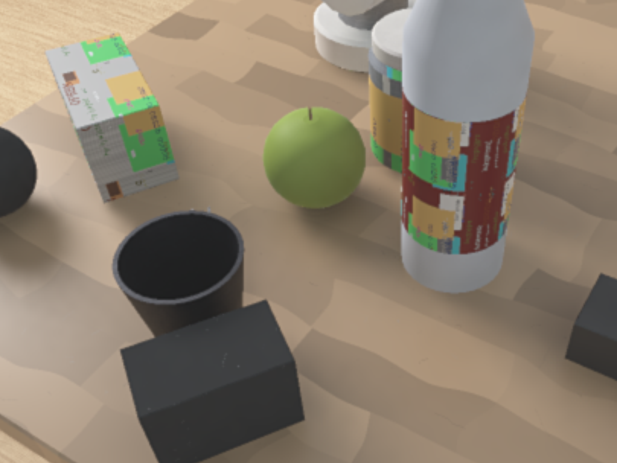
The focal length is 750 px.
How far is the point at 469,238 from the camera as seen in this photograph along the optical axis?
492 mm

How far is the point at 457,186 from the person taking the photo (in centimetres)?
46.1

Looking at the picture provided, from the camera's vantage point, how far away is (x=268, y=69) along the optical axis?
0.761 m

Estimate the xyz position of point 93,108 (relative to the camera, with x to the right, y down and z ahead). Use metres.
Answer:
(-0.163, -0.094, 0.598)

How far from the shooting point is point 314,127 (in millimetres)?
563

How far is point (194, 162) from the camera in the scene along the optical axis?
0.663m

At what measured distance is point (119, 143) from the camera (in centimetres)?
60.3

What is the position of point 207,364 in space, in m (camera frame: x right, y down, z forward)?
(-0.056, 0.075, 0.427)

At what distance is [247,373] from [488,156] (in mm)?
191

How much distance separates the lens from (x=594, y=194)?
23.32 inches

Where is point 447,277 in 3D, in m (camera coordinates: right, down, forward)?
(0.098, 0.033, 0.521)

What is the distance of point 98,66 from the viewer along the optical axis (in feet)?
2.107

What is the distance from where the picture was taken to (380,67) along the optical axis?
1.876 ft
